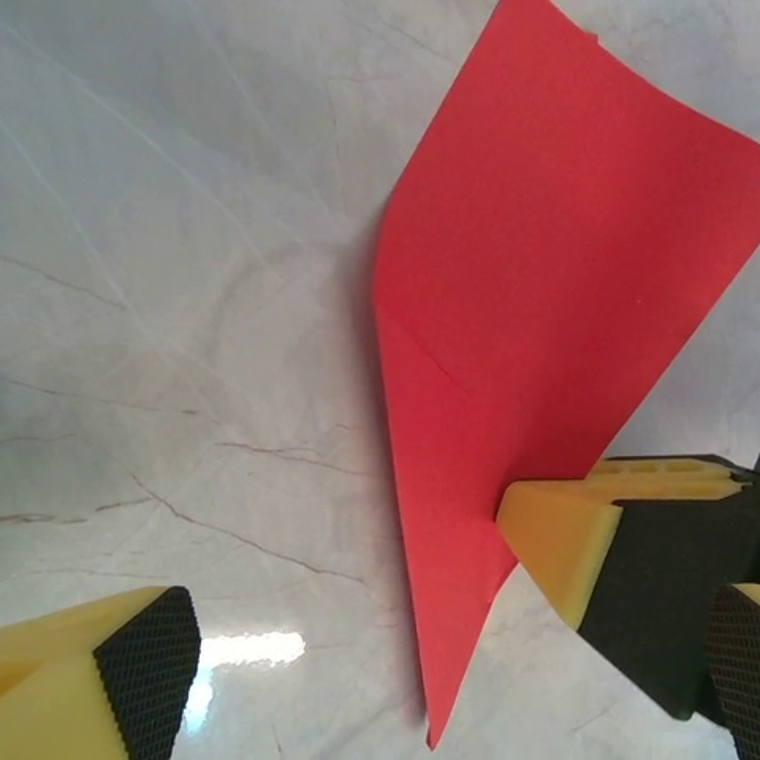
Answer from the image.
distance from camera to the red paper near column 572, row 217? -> 17.9 centimeters
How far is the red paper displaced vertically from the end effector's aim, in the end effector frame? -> up by 3.6 centimeters
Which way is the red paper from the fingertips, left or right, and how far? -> right by 3.6 centimeters
